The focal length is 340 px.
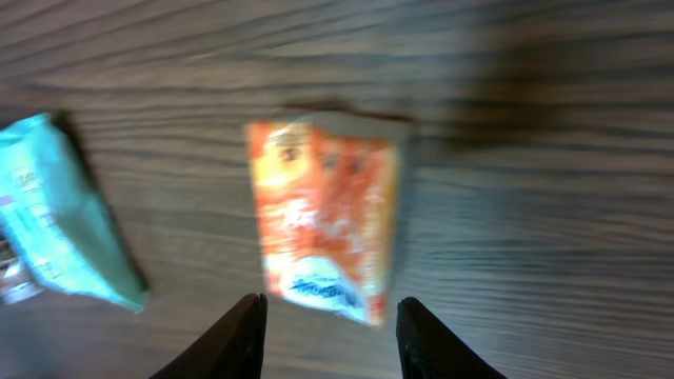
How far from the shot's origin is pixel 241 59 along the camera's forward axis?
0.13 metres

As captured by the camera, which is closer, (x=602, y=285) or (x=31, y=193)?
(x=602, y=285)

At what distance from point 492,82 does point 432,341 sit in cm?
7.8

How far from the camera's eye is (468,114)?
0.359ft

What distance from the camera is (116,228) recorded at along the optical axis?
0.20m

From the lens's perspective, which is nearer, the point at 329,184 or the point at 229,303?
the point at 329,184

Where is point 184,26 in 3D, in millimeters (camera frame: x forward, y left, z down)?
(129, 57, -62)

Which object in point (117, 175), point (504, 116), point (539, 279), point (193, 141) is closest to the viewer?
point (504, 116)

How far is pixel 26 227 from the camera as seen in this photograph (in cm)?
19.7

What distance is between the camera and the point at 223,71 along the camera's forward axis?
0.13 metres

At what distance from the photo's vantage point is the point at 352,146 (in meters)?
0.11

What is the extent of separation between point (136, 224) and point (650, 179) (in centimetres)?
23.0

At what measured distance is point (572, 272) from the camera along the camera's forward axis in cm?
12.1

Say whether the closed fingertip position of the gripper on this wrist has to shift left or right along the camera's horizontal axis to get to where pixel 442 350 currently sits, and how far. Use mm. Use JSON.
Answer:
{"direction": "right", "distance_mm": 21}

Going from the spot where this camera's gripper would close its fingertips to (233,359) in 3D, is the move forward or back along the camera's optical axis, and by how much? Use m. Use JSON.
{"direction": "back", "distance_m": 0.026}

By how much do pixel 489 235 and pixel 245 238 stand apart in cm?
11.1

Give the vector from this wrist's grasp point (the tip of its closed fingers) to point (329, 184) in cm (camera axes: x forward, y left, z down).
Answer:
(1.8, 0.1, -3.6)

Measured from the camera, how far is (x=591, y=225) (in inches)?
4.41

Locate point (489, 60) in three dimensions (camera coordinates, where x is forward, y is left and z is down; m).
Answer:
(0.101, -0.046, -0.038)

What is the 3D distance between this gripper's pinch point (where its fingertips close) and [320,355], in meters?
0.12

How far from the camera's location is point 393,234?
14.0 centimetres

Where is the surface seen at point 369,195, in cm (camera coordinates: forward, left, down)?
(10.9, -1.1, 0.2)

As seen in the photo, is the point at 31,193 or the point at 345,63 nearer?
the point at 345,63

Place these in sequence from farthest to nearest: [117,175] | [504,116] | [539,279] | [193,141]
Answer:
[117,175] > [193,141] > [539,279] > [504,116]

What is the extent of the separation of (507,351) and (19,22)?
265mm

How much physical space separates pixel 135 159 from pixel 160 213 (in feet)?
0.10

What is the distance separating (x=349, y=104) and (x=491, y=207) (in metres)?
0.06
